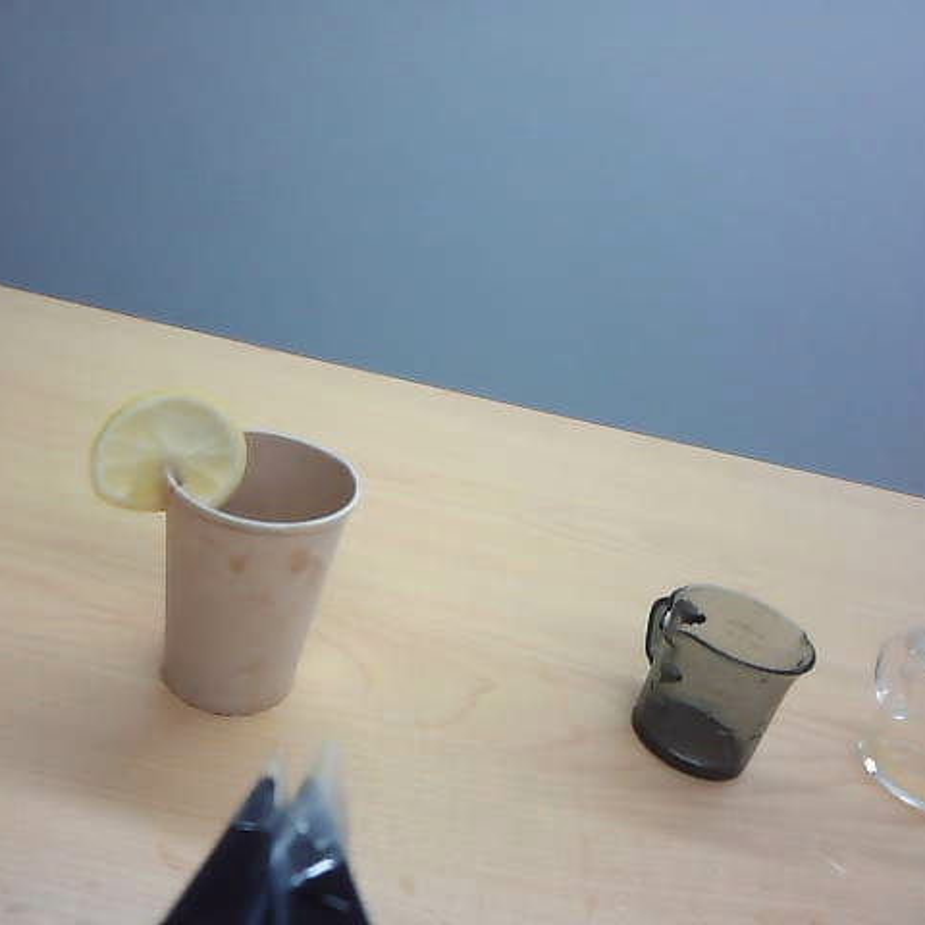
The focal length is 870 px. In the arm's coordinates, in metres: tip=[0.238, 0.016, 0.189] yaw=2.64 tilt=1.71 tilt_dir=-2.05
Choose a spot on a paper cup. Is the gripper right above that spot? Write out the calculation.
Paper cup: pixel (247, 563)
Spot straight below the gripper: below the image
Error right in the image ≈ -0.021 m
Error up in the image ≈ 0.192 m
Image right, in the arm's axes = (cos(yaw), sin(yaw)) = (cos(2.64), sin(2.64)) = (-0.877, 0.481)
Image up, in the arm's axes = (-sin(yaw), cos(yaw)) = (-0.481, -0.877)
Move = error right × image right + error up × image up = -0.021 × (-0.877, 0.481) + 0.192 × (-0.481, -0.877) = (-0.074, -0.178) m
Target = tip + move = (0.238, 0.016) + (-0.074, -0.178) = (0.164, -0.162) m
Distance to move = √((-0.074)² + (-0.178)²) = 0.193 m
Lined up (within 0.02 m)? 0.193 ≥ 0.02, so no
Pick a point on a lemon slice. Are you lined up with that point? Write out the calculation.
Lemon slice: pixel (162, 432)
Spot straight below the gripper: below the image
Error right in the image ≈ -0.057 m
Error up in the image ≈ 0.215 m
Image right, in the arm's axes = (cos(yaw), sin(yaw)) = (cos(2.64), sin(2.64)) = (-0.877, 0.481)
Image up, in the arm's axes = (-sin(yaw), cos(yaw)) = (-0.481, -0.877)
Move = error right × image right + error up × image up = -0.057 × (-0.877, 0.481) + 0.215 × (-0.481, -0.877) = (-0.053, -0.216) m
Target = tip + move = (0.238, 0.016) + (-0.053, -0.216) = (0.185, -0.200) m
Distance to move = √((-0.053)² + (-0.216)²) = 0.222 m
Lined up (within 0.02 m)? 0.222 ≥ 0.02, so no
